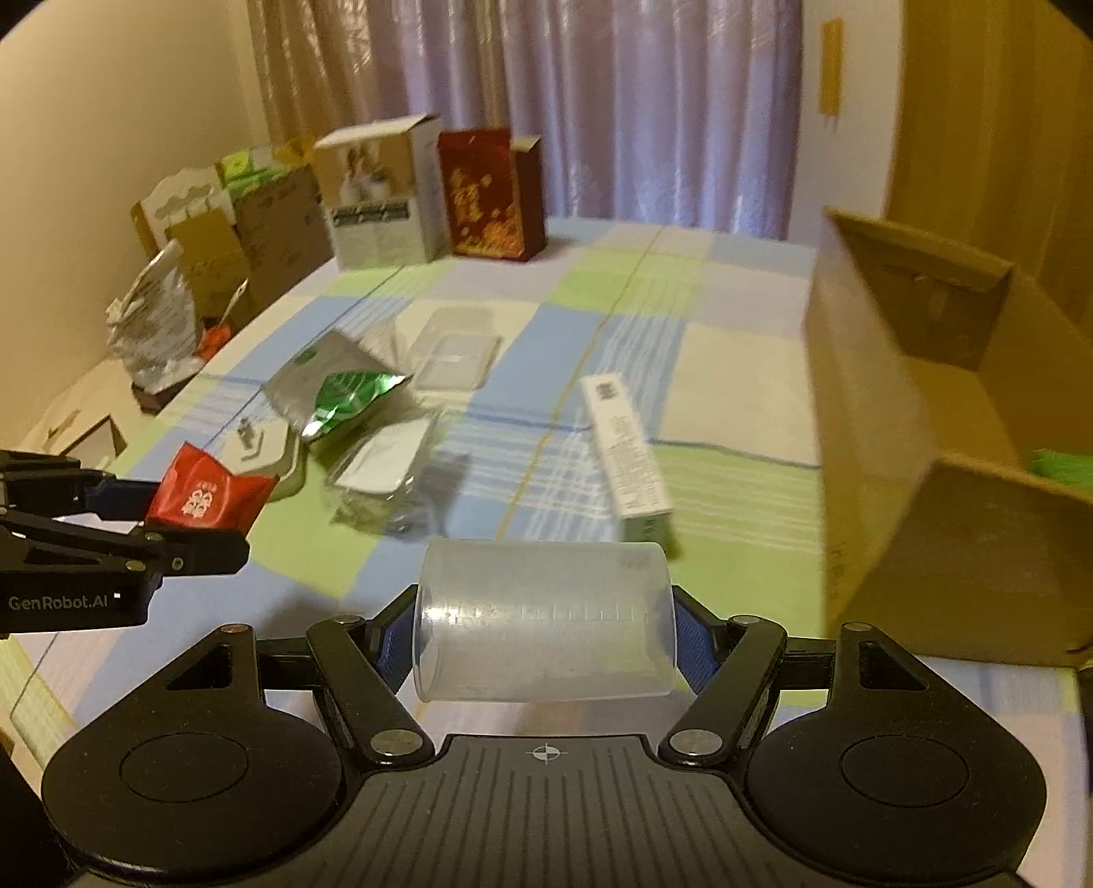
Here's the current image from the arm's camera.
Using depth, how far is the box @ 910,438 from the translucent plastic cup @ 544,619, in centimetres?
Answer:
15.2 cm
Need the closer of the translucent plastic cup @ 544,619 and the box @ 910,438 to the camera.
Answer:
The translucent plastic cup
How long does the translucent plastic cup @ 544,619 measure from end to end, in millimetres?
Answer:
62 mm
